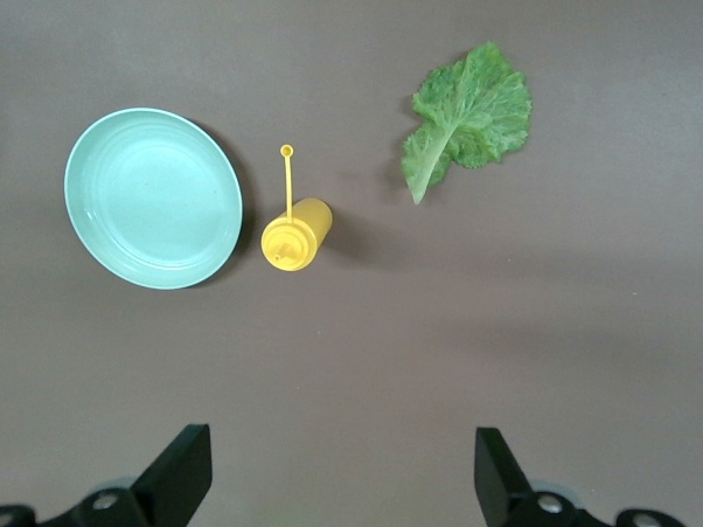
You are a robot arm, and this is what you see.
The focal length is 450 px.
> With x increasing rightward in the image, would sorting the list [the leaf, the yellow squeeze bottle @ (292,238)] by descending x leave it unchanged?
[1] yes [2] no
[1]
> Once the image is turned upside down by a half-turn rotation, is the leaf on the right or left of the yellow squeeze bottle @ (292,238)?
[1] right [2] left
[2]
> If the image is covered over from the bottom upward, is the leaf hidden before the yellow squeeze bottle @ (292,238)?
[1] yes [2] no
[2]
